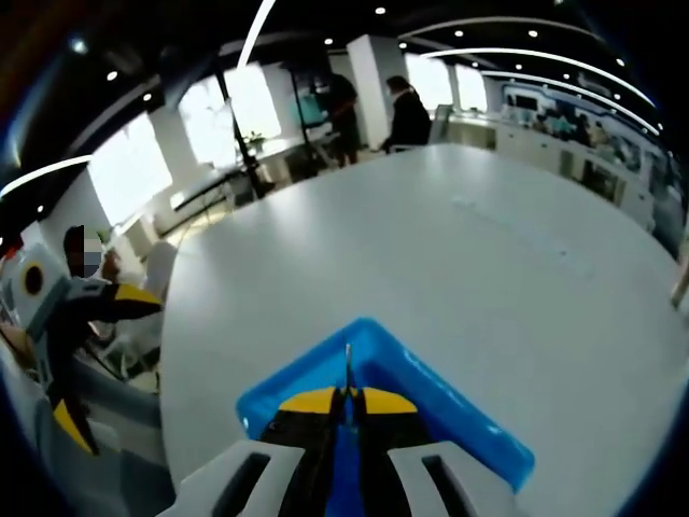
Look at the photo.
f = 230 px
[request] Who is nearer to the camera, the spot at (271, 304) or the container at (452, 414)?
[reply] The container at (452, 414).
